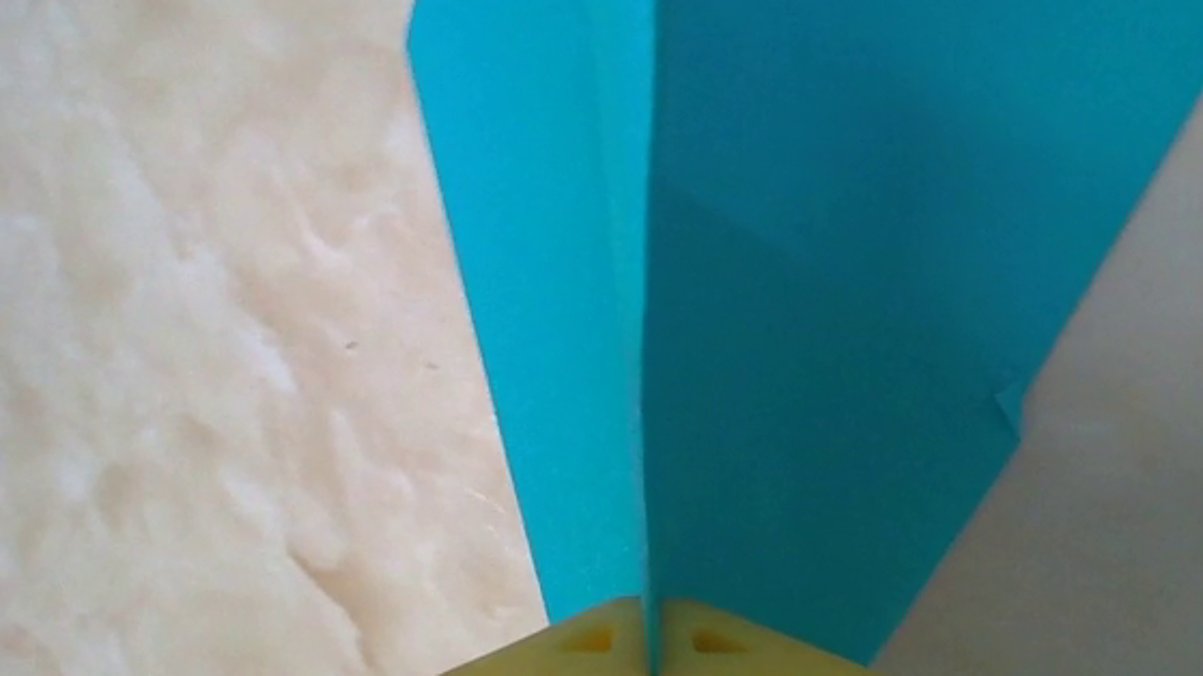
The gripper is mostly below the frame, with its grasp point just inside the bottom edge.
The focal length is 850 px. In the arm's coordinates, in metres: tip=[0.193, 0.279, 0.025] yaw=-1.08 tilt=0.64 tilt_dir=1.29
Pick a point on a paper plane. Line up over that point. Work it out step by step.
Paper plane: pixel (881, 229)
Where the gripper would land: (687, 614)
Error right in the picture ≈ 0.022 m
Error up in the picture ≈ 0.046 m
Picture right, in the arm's axes = (cos(yaw), sin(yaw)) = (cos(-1.08), sin(-1.08)) = (0.471, -0.882)
Picture up, in the arm's axes = (-sin(yaw), cos(yaw)) = (0.882, 0.471)
Move = error right × picture right + error up × picture up = 0.022 × (0.471, -0.882) + 0.046 × (0.882, 0.471) = (0.051, 0.002) m
Target = tip + move = (0.193, 0.279) + (0.051, 0.002) = (0.244, 0.281) m
Distance to move = √(0.051² + 0.002²) = 0.051 m
Lined up to begin with (within 0.02 m)? 0.051 ≥ 0.02, so no
